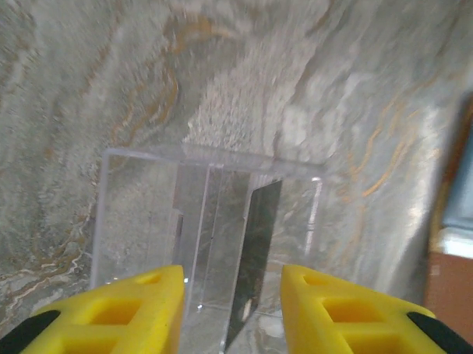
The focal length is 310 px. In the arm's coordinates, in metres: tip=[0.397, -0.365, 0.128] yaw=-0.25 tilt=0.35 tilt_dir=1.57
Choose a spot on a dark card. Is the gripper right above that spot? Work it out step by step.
Dark card: pixel (259, 238)
Going straight down, the gripper lands at: (246, 204)
Gap right in the picture ≈ 0.009 m
Gap up in the picture ≈ -0.023 m
Picture right, in the arm's axes = (cos(yaw), sin(yaw)) = (cos(-0.25), sin(-0.25)) = (0.969, -0.247)
Picture up, in the arm's axes = (-sin(yaw), cos(yaw)) = (0.247, 0.969)
Move = gap right × picture right + gap up × picture up = 0.009 × (0.969, -0.247) + (-0.023) × (0.247, 0.969) = (0.003, -0.025) m
Goal = tip + move = (0.397, -0.365) + (0.003, -0.025) = (0.400, -0.390) m
Distance to move = √(0.003² + (-0.025)²) = 0.025 m
Lined up (within 0.02 m)? 0.025 ≥ 0.02, so no
